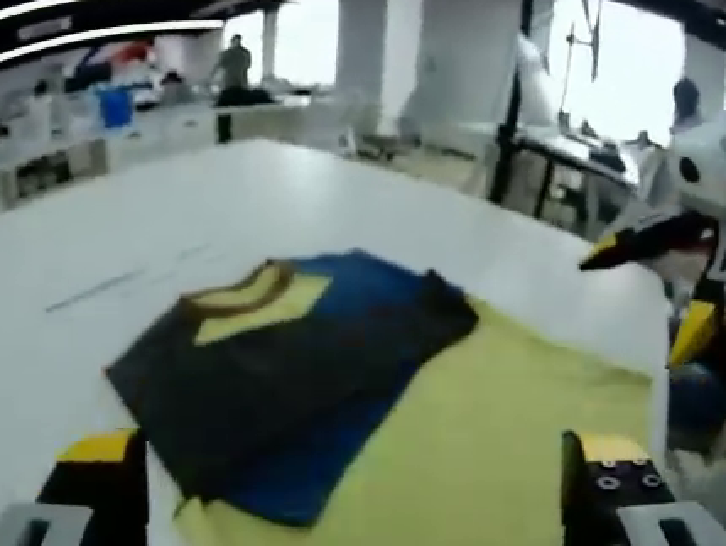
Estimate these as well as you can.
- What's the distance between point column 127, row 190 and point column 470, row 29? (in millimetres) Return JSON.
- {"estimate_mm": 4820}
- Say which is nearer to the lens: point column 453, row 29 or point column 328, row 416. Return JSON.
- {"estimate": "point column 328, row 416"}
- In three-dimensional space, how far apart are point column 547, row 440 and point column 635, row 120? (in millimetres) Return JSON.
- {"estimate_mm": 4027}
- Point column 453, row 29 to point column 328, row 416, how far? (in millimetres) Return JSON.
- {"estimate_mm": 5186}
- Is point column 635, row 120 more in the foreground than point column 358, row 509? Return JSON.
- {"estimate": false}
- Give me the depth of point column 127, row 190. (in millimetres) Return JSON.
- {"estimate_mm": 660}
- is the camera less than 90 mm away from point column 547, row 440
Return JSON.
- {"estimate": false}
